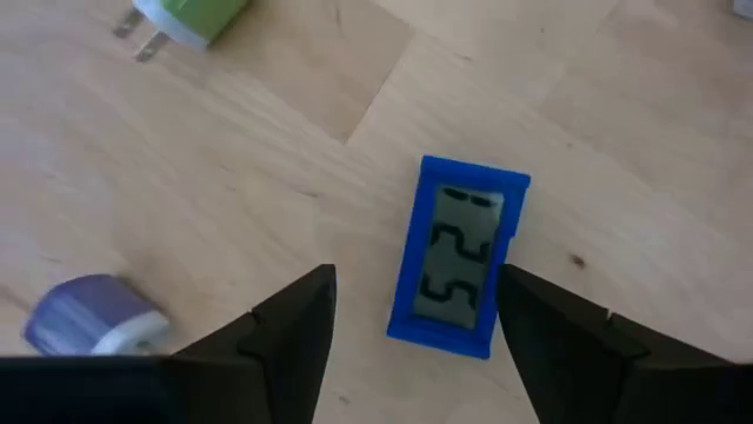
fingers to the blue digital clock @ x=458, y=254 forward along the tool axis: 1.9 centimeters
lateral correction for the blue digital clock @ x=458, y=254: right
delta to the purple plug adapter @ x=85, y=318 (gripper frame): 11.6 centimeters to the left, 2.7 centimeters down, 1.7 centimeters forward
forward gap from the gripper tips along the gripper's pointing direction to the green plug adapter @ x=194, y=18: 5.1 centimeters
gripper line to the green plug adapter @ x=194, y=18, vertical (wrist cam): 7.3 centimeters up
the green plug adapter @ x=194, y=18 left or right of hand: left
